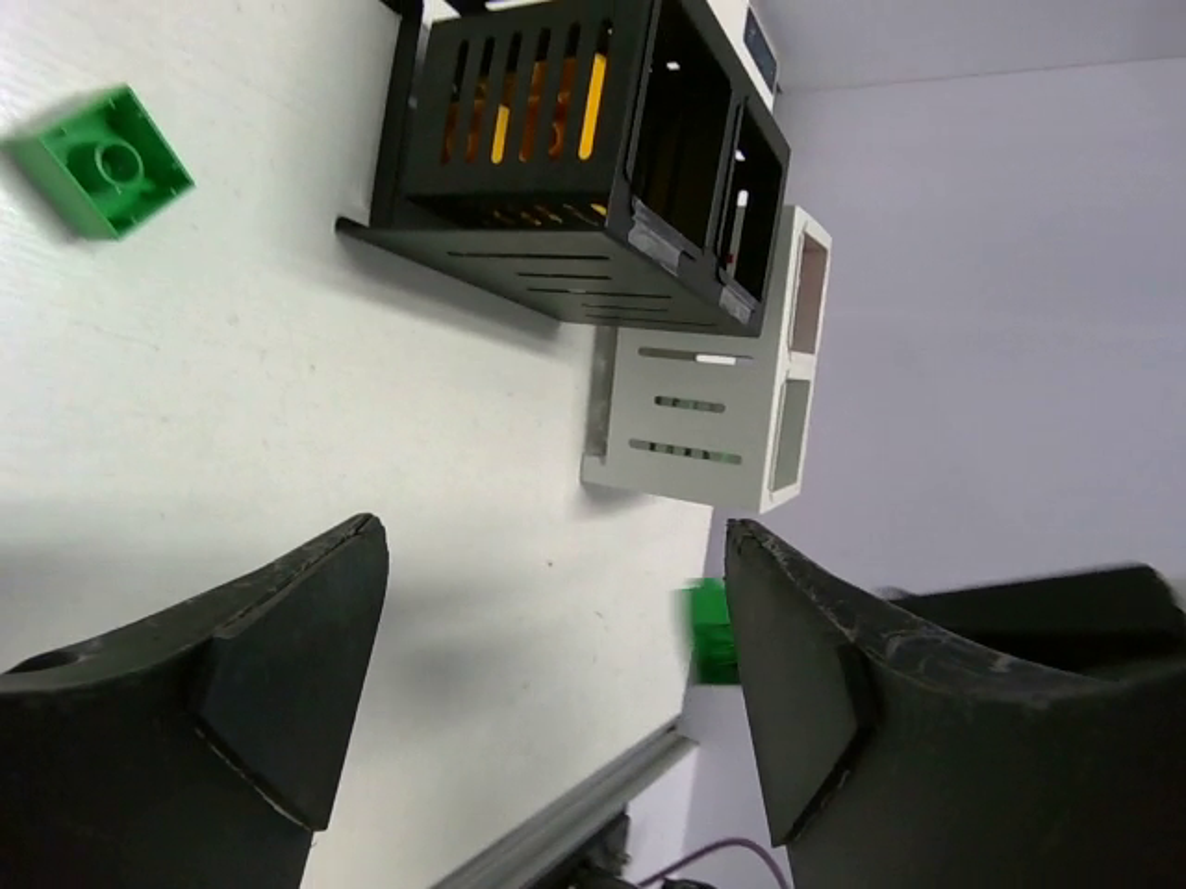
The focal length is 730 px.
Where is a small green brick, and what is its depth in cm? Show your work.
Location: (100, 162)
Opposite edges: (48, 200), (155, 127)
Span in the image = √((155 − 48)² + (200 − 127)²) = 130 px
True span ≈ 3.7 cm
Distance = focal length × true span ÷ span in the image = 730 × 3.7 ÷ 130 = 20.8 cm
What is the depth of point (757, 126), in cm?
34.8
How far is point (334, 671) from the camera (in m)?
0.12
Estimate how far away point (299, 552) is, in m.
0.12
